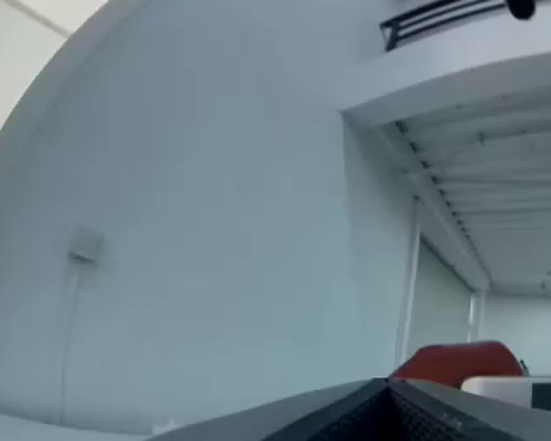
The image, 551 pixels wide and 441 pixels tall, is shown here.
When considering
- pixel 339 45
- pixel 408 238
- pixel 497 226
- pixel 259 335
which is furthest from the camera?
pixel 497 226

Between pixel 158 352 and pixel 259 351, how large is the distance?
1.262ft

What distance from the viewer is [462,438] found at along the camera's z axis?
0.042 meters

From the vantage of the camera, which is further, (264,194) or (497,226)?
(497,226)

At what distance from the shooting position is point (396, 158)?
1.788 meters

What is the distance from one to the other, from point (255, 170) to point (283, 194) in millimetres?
160

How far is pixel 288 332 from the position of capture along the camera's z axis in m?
1.089

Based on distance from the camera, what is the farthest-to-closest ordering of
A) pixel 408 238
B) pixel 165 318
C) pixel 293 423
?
1. pixel 408 238
2. pixel 165 318
3. pixel 293 423

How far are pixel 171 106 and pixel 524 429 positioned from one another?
3.509ft

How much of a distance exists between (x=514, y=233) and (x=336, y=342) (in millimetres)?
2720

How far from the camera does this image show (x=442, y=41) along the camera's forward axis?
1103 millimetres

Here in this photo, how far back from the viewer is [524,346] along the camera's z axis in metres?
3.118

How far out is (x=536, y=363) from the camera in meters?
2.801

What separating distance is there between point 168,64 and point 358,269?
1.331 metres

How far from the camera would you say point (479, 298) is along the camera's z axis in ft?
13.155

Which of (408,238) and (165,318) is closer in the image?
(165,318)

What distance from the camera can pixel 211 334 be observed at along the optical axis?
896mm

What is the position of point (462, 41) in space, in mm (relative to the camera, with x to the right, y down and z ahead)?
(868, -1004, 999)

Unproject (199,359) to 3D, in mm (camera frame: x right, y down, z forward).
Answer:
(-286, 458, 852)

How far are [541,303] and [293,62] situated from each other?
6047 mm

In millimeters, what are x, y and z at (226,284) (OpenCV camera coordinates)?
(-182, 226, 963)

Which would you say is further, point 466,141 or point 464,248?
point 464,248

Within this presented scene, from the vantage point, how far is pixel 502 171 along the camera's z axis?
62.43 inches
